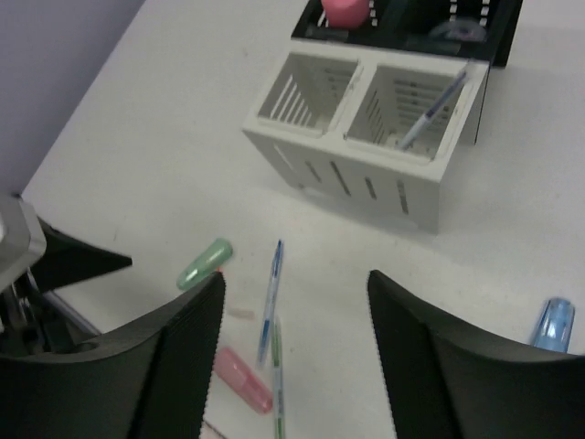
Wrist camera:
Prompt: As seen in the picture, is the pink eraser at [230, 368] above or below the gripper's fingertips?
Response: below

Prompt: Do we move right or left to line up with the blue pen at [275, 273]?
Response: left

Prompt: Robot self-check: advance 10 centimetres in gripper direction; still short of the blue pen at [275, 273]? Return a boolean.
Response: true

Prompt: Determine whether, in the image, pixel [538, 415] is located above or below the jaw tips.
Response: below

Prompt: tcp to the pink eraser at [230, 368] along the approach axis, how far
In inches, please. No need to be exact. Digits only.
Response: 2

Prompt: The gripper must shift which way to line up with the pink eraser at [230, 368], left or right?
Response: left

